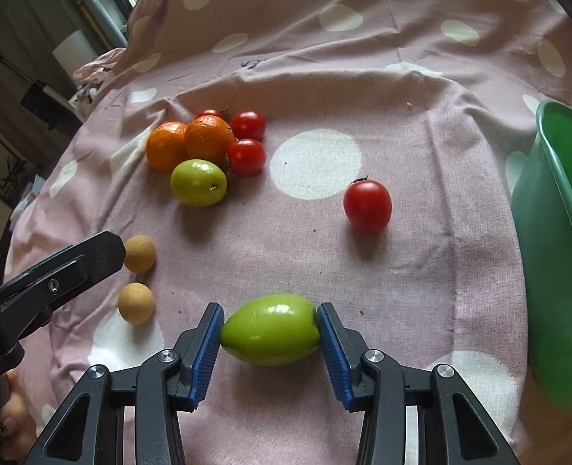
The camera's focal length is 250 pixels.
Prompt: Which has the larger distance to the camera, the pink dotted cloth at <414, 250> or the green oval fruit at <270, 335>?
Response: The pink dotted cloth sits farther back.

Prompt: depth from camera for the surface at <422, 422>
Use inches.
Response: About 2.1in.

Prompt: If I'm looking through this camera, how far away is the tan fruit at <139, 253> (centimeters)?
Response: 14.5cm from the camera.

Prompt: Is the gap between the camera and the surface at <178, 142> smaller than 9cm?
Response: nope

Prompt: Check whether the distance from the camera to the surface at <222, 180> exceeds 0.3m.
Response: nope

